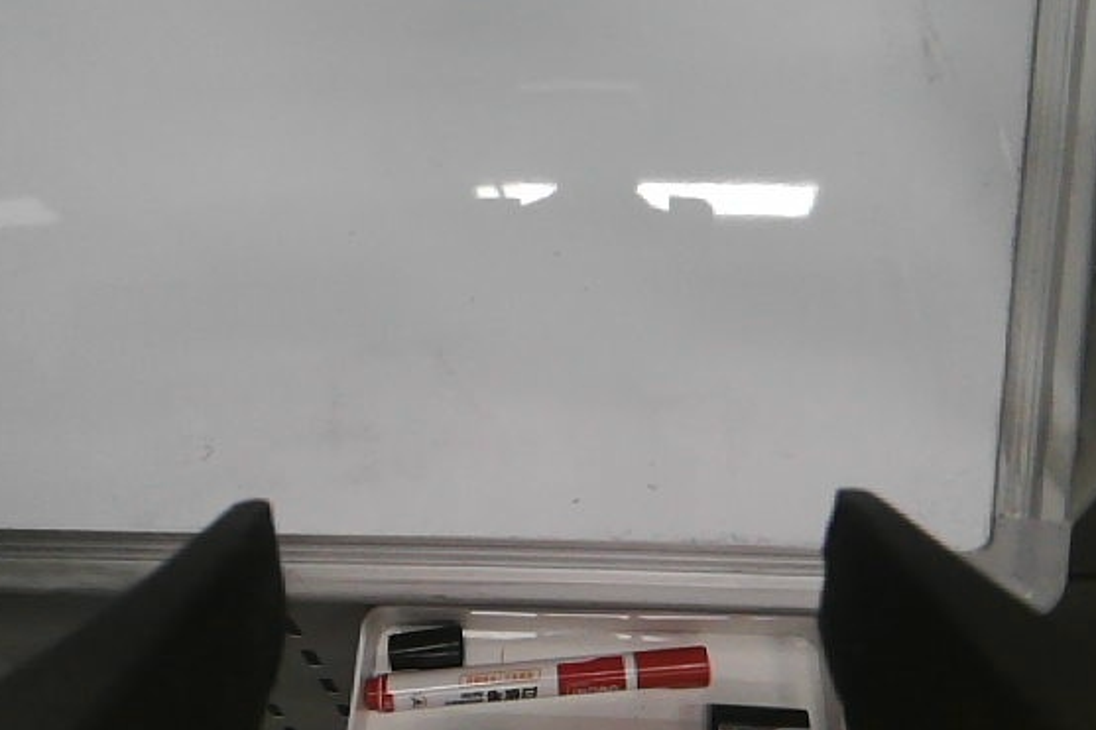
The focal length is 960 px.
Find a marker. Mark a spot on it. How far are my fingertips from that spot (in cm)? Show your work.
Where the fingertips would meet: at (566, 566), depth ~ 11.7 cm
Marker: at (681, 668), depth ~ 27.8 cm
Forward = object depth - fingertip depth = 27.8 - 11.7 = 16.1 cm
Right of the fingertips ~ 3.4 cm
Down from the fingertips ~ 7.3 cm
Distance = sqrt(forward**2 + right**2 + down**2) = sqrt(16.1**2 + 3.4**2 + 7.3**2) = 18.0 cm
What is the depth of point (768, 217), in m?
0.26
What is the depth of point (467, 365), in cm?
27.1
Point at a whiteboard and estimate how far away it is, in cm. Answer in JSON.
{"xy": [455, 195], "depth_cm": 26.1}
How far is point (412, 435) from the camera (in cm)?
27.6
